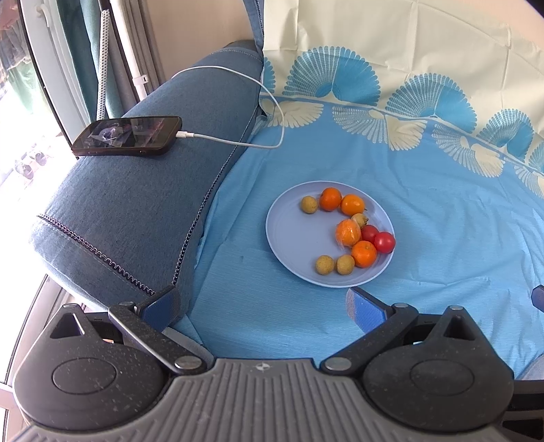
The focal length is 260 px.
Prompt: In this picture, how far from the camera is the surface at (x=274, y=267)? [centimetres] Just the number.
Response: 34.0

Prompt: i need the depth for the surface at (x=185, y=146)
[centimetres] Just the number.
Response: 31.4

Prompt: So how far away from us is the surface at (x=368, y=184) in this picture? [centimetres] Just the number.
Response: 43.8

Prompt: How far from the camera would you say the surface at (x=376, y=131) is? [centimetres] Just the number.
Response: 53.5

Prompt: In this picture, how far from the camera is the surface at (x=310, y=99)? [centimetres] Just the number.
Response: 61.1

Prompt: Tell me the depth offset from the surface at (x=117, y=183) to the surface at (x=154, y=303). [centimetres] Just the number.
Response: -14.1

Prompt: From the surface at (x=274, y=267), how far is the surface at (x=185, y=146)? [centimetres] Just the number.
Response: 20.1

